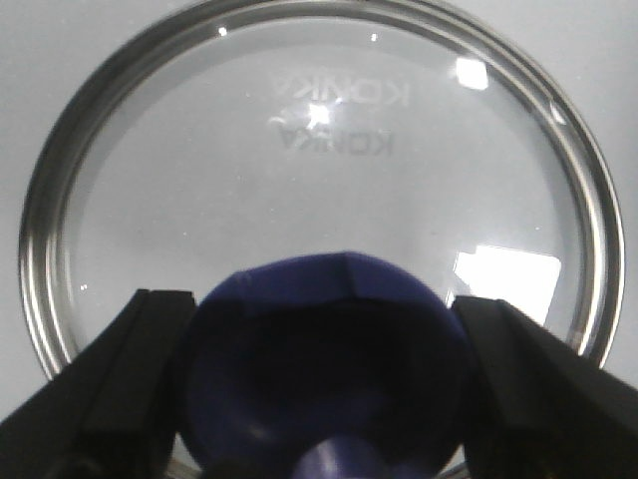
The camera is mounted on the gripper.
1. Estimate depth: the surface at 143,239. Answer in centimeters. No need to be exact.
About 15cm
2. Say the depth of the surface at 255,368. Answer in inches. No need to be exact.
About 4in
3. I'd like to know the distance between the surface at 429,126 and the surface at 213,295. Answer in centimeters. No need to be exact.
About 8cm
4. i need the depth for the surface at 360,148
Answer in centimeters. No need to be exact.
About 14cm
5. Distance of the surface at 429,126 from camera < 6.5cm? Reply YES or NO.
NO
